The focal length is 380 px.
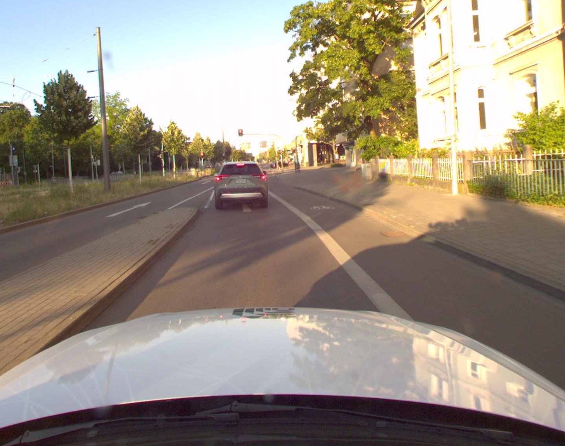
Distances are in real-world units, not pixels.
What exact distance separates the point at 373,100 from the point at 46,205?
67.9ft

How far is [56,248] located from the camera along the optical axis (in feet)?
24.4

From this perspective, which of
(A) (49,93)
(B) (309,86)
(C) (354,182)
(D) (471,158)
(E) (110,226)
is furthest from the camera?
(B) (309,86)

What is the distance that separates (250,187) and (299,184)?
13.5 meters

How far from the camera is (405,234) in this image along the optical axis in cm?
822

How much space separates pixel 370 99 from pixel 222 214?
59.5 ft

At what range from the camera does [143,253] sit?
6270mm

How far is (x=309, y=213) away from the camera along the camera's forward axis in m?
11.4

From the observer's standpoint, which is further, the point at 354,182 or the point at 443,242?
the point at 354,182

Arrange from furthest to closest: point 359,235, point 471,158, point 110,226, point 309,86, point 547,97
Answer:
point 309,86, point 547,97, point 471,158, point 110,226, point 359,235

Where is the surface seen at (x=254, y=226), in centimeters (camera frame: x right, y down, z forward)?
(-71, 6, 952)

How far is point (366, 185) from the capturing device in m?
18.7

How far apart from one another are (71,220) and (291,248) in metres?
8.35

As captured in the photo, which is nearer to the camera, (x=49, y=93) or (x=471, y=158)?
(x=471, y=158)

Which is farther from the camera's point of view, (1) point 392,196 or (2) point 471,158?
(1) point 392,196

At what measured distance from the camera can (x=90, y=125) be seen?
1777 centimetres

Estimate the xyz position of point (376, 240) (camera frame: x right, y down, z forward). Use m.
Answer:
(1.78, 0.30, 7.61)

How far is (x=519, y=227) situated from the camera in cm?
735

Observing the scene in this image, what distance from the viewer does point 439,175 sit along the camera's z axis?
47.0ft

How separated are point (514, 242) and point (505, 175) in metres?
6.40

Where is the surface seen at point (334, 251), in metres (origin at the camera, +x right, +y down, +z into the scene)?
(0.86, 0.46, 6.75)

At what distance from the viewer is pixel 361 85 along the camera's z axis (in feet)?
95.2

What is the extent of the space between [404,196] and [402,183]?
17.0 feet
